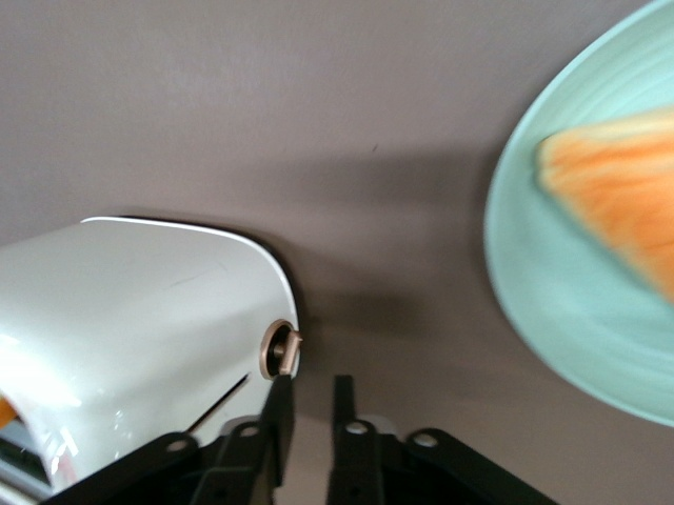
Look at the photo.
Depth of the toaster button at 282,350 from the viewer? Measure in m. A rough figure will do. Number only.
0.26
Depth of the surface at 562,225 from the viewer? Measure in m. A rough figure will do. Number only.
0.20
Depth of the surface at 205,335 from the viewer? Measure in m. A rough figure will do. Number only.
0.21
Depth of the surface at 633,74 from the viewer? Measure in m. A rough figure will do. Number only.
0.17
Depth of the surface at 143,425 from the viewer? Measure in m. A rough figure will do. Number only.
0.18
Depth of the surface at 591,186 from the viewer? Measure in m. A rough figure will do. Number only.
0.17
